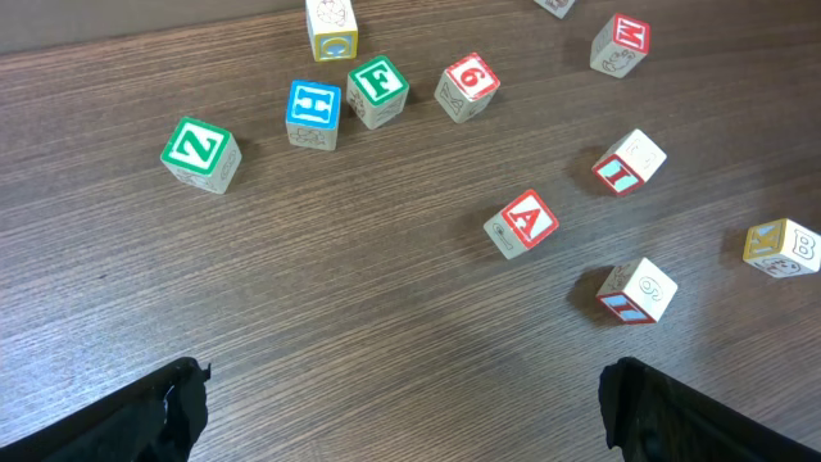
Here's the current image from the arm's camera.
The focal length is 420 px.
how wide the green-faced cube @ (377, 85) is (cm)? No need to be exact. 4
